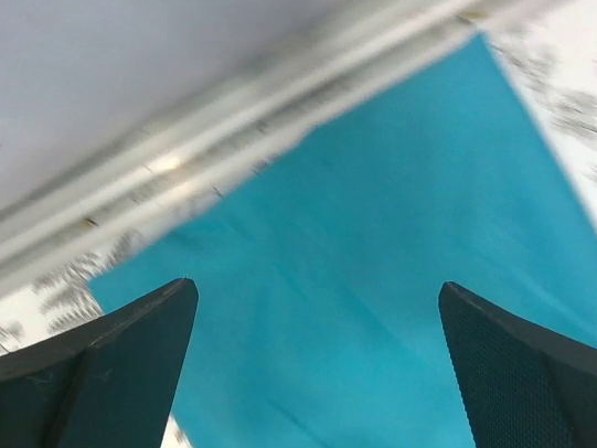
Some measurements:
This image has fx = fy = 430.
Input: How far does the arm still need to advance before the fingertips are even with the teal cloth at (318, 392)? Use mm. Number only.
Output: 6
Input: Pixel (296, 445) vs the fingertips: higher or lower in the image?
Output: lower
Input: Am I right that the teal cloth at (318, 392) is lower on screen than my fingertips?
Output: yes
